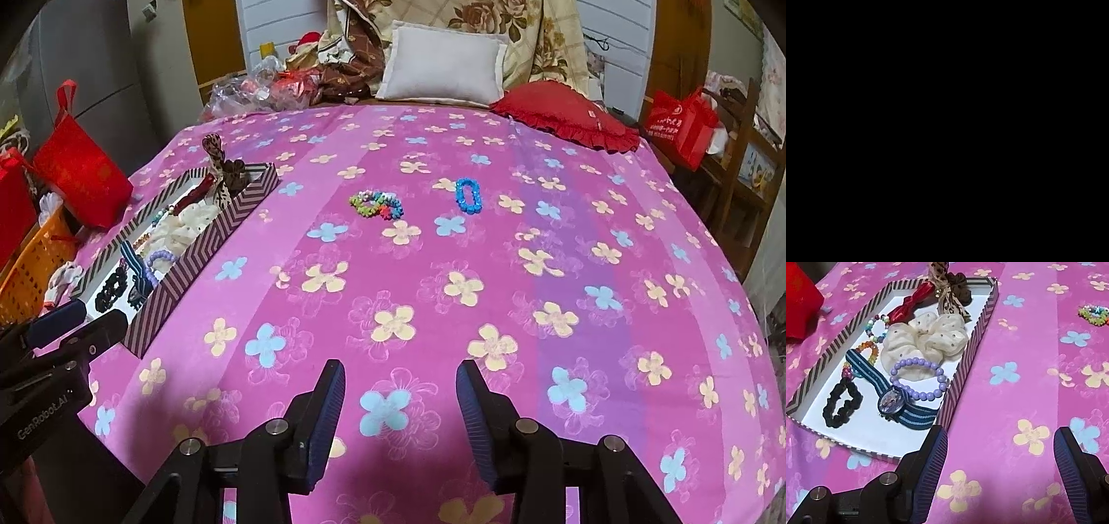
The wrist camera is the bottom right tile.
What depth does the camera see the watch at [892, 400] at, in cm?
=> Approximately 28.7 centimeters.
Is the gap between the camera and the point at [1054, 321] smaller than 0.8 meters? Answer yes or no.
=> Yes.
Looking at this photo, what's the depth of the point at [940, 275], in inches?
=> Approximately 14.6 inches.
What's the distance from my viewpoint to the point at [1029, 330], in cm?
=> Approximately 33.1 centimeters.
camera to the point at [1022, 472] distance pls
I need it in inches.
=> Approximately 8.4 inches.
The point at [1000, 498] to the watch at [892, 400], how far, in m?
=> Approximately 0.162 meters.
